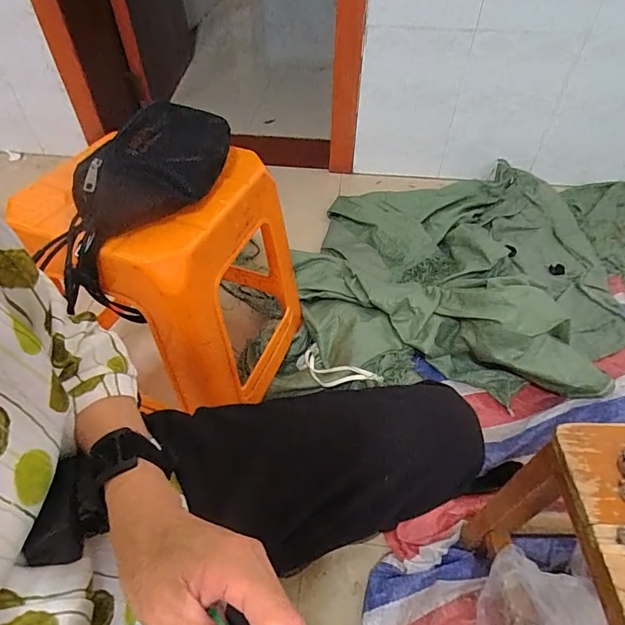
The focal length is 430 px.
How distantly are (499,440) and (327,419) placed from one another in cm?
57.7

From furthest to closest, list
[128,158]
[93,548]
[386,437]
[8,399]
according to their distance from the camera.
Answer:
[128,158]
[386,437]
[93,548]
[8,399]

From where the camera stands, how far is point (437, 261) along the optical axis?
1126 mm

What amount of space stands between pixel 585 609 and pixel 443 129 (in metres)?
1.243

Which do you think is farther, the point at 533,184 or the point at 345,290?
the point at 533,184

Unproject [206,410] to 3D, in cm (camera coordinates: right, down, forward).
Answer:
(-11.3, 10.4, 45.5)

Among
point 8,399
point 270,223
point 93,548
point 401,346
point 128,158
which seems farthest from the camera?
point 401,346

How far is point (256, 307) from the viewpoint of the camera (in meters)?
1.055

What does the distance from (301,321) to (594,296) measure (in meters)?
0.736

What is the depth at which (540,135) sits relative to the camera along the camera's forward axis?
1398mm

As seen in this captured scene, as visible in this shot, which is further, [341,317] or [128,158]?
[341,317]

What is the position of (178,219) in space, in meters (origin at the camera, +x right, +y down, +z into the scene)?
(-0.168, -0.116, 0.534)

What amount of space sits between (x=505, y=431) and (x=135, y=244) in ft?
2.526

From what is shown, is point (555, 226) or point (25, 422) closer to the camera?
point (25, 422)

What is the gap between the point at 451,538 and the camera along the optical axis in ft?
2.324

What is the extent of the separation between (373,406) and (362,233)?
2.754ft

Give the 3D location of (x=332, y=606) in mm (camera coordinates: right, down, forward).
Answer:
(31, 465, 681)

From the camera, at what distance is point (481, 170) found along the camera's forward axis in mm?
1418

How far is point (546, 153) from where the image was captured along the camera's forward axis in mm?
1441

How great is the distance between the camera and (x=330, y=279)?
100.4cm

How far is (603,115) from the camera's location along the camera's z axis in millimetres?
1339

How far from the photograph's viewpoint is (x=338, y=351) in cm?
87.5

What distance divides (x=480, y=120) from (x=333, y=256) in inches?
28.60
